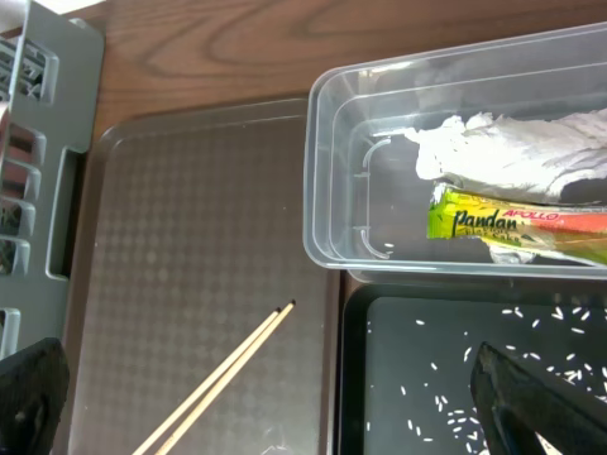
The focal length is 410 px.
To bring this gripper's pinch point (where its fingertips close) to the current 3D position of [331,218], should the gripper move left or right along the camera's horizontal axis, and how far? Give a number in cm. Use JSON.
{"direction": "right", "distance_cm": 2.7}

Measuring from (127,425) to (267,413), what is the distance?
0.496 ft

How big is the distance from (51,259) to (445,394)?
0.408 m

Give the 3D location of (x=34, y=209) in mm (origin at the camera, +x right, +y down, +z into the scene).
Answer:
(-284, -19, 406)

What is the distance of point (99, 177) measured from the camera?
0.453m

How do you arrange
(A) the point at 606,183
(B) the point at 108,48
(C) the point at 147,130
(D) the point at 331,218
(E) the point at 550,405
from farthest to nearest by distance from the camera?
(B) the point at 108,48 > (C) the point at 147,130 > (A) the point at 606,183 > (D) the point at 331,218 > (E) the point at 550,405

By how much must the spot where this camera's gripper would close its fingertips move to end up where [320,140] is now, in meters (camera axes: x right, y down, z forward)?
(0.020, -0.091, 0.177)

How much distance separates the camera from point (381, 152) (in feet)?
1.140

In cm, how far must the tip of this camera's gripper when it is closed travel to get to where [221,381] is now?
29.5

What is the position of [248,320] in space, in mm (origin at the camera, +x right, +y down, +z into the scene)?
(-50, 83, 367)

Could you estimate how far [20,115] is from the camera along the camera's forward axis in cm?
39.1

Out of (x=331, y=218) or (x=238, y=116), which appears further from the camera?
(x=238, y=116)

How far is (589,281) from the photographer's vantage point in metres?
0.296

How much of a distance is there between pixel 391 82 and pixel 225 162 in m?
0.187

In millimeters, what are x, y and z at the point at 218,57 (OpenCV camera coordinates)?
(-92, -182, 431)

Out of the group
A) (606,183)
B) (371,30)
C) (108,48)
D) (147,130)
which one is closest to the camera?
(606,183)

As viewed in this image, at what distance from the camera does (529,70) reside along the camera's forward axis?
10.83 inches

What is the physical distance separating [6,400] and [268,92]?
37.1cm

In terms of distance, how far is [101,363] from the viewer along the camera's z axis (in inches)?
16.05

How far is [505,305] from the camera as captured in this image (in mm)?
309

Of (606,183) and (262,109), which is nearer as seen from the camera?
(606,183)

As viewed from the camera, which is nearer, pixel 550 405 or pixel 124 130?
pixel 550 405

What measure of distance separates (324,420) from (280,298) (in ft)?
0.338

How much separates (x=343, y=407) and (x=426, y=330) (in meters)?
0.088

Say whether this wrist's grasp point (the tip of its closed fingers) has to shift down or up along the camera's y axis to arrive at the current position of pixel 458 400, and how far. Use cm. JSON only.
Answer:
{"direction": "down", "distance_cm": 9.0}

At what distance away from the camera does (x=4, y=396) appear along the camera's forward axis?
0.071 m

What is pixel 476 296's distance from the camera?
0.314 m
